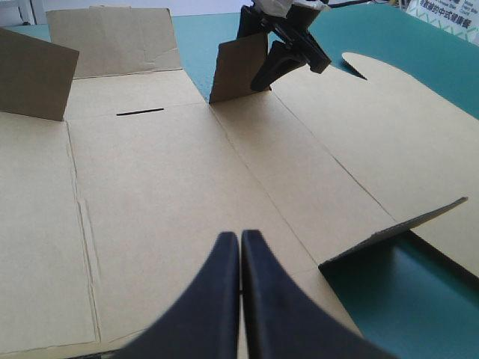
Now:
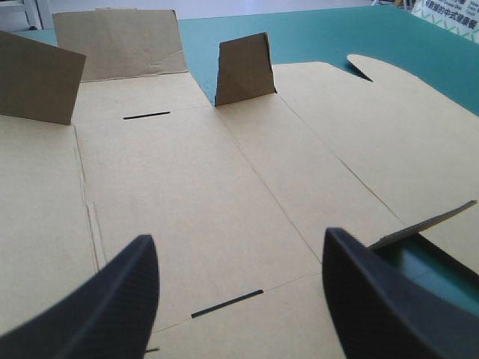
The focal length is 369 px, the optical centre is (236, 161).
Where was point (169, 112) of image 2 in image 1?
[163, 109]
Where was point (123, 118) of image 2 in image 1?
[117, 114]
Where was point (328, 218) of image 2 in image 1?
[320, 214]
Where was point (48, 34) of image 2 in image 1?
[41, 30]
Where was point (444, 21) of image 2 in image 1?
[438, 20]
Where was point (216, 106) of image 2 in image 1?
[210, 103]
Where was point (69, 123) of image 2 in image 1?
[61, 119]
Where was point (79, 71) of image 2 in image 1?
[72, 67]
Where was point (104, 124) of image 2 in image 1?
[97, 121]
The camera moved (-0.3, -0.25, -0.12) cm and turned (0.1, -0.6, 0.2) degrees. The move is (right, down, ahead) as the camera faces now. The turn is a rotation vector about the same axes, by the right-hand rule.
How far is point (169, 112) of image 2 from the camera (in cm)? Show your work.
Same point in image 1: (163, 109)
Lens distortion: small
Corrected for the turn = (163, 109) rotated by (-0.1, 0.6, -0.2) degrees = (167, 110)
Shift in x = 167 - 169 = -2 px, too small to triangulate
Depth by eye: about 49.6 cm
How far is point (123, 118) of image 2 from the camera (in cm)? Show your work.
Same point in image 1: (117, 114)
Lens distortion: small
Corrected for the turn = (117, 114) rotated by (-0.1, 0.6, -0.2) degrees = (121, 115)
Shift in y = 115 - 118 = -3 px, too small to triangulate
Depth by eye: about 47.5 cm
